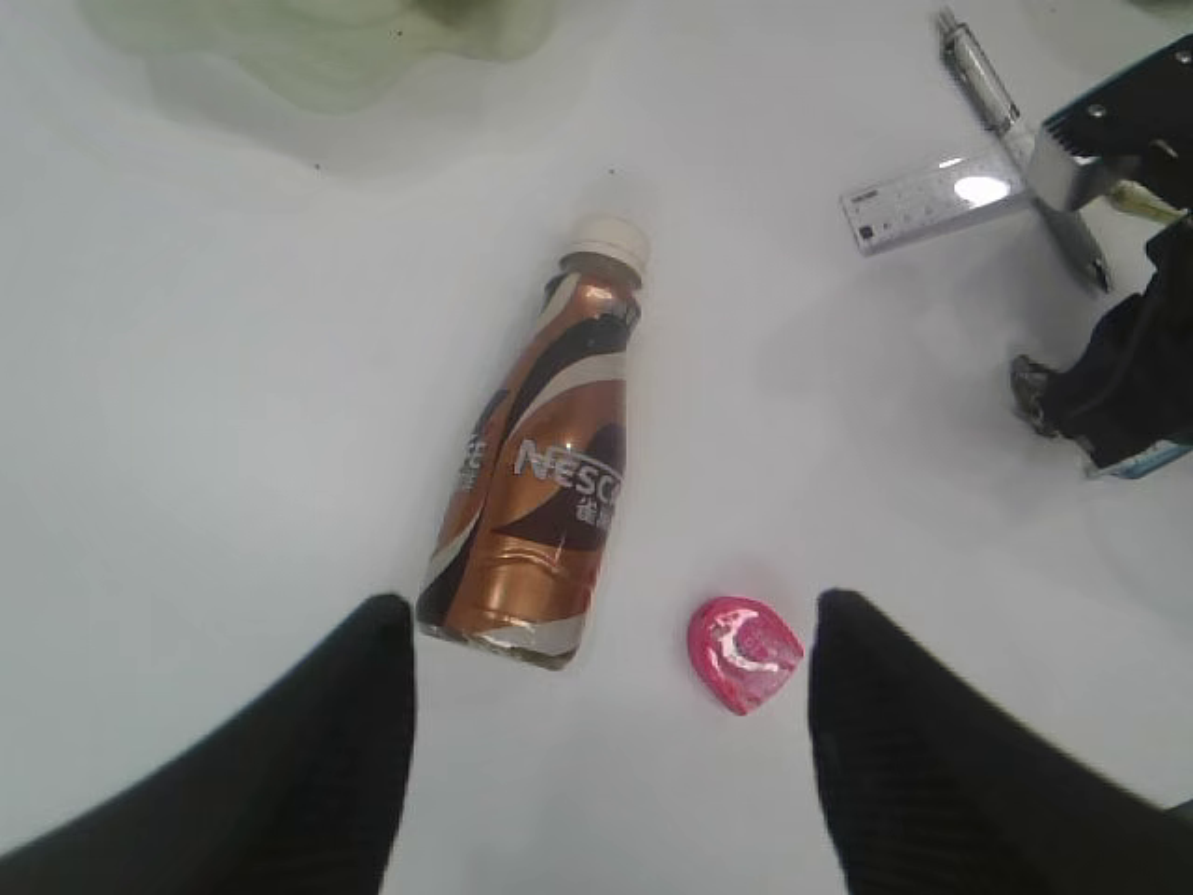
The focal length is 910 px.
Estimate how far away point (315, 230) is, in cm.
36.0
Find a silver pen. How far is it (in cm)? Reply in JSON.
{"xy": [981, 77], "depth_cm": 41.3}
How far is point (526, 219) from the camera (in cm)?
37.6
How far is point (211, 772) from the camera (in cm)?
7.8
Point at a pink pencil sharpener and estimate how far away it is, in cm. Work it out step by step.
Pixel: (746, 655)
Edges: (698, 608), (780, 690)
Apparent size = √((780 − 698)² + (690 − 608)²) = 116 px
True size ≈ 4.2 cm
Depth = focal length × true size / apparent size = 910 × 4.2 / 116 = 32.9 cm
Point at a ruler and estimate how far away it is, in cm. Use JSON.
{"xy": [932, 192], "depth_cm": 40.6}
